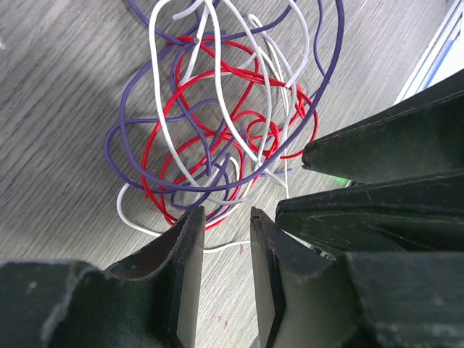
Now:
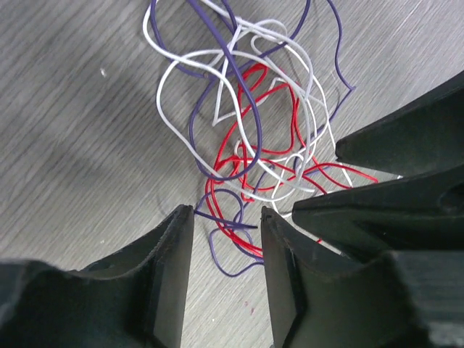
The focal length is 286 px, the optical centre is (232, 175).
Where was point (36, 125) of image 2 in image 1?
out of view
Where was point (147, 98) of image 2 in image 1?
[78, 82]
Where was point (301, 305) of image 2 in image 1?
on the gripper
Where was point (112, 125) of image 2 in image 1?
[25, 124]
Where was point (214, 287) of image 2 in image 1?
hidden
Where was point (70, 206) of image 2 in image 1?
out of view
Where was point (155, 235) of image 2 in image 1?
on the gripper
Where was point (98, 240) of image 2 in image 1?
hidden
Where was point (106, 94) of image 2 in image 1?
[11, 76]
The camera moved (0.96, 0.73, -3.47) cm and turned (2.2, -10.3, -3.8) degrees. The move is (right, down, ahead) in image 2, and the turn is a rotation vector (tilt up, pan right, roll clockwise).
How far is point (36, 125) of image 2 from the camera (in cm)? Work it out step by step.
Same point in image 1: out of view, so can't triangulate
Depth by eye ~ 12.5 cm
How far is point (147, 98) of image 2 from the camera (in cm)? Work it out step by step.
Same point in image 1: (78, 82)
Lens distortion: small
Without the rotation = (78, 82) rotated by (-2.2, 10.3, 3.8) degrees = (146, 93)
Shift in y = 93 - 98 = -5 px, too small to triangulate
Depth by eye ~ 14.7 cm
